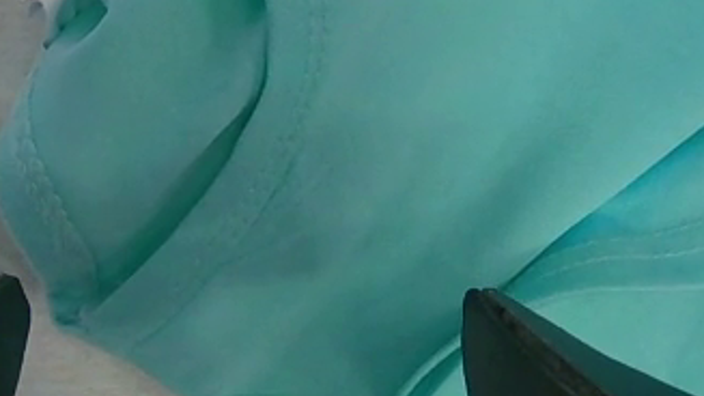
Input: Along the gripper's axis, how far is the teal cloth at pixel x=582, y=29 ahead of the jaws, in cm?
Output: 7.8 centimeters ahead.
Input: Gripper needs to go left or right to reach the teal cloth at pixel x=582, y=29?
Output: Right for the teal cloth at pixel x=582, y=29.
